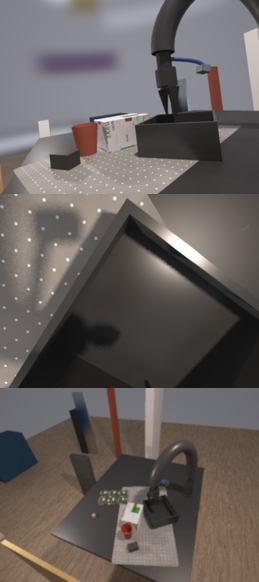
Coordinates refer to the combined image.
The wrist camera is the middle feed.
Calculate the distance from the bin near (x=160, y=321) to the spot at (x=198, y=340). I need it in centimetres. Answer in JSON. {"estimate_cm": 5.9}
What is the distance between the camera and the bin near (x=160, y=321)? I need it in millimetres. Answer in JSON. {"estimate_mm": 225}
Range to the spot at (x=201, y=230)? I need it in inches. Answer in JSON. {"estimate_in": 7.7}
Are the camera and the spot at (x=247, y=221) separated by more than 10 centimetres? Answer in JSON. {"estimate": true}
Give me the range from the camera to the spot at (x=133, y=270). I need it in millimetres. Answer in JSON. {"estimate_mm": 206}
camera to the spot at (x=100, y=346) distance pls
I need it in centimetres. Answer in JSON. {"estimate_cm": 23.4}
